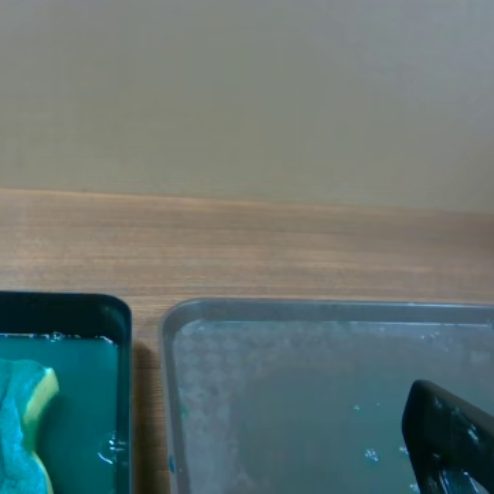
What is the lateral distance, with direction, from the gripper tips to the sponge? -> left 106 millimeters
